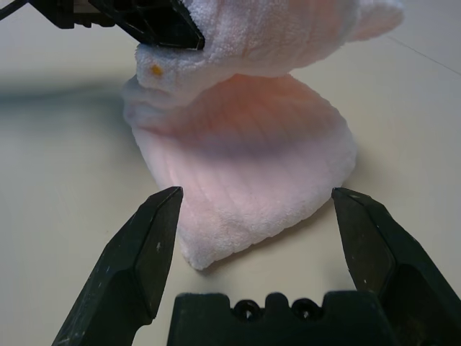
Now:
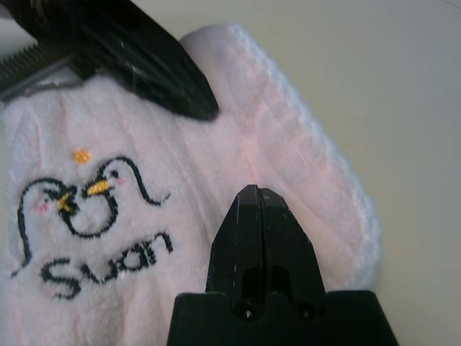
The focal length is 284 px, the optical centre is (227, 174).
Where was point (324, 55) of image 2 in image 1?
[319, 81]
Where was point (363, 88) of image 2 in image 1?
[348, 104]
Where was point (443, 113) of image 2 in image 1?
[404, 122]
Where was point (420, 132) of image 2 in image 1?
[388, 133]
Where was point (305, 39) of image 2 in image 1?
[305, 70]
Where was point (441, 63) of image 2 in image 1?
[403, 90]
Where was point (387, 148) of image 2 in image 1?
[366, 143]
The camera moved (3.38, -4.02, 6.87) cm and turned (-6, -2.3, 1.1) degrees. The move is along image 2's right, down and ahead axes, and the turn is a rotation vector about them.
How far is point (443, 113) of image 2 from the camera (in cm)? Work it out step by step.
Match in image 1: (404, 122)
Lens distortion: small
With the camera's turn undone = (404, 122) rotated by (6, 2.3, -1.1) degrees = (424, 85)
Parallax in y = 85 - 113 = -28 px
Pixels from centre = 85 - 174 = -89 px
Depth = (focal length * move down - pixels from centre * move ahead) / parallax = (284 * (-4.02) - (-89) * 6.87) / (-28) = (-1141.68 - (-611.43)) / (-28) = -530.25 / (-28) = 18.9 cm
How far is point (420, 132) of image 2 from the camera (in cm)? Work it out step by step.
Match in image 1: (388, 133)
Lens distortion: small
With the camera's turn undone = (388, 133) rotated by (6, 2.3, -1.1) degrees = (406, 97)
Parallax in y = 97 - 132 = -35 px
Pixels from centre = 97 - 174 = -77 px
Depth = (focal length * move down - pixels from centre * move ahead) / parallax = (284 * (-4.02) - (-77) * 6.87) / (-35) = (-1141.68 - (-528.99)) / (-35) = -612.69 / (-35) = 17.5 cm
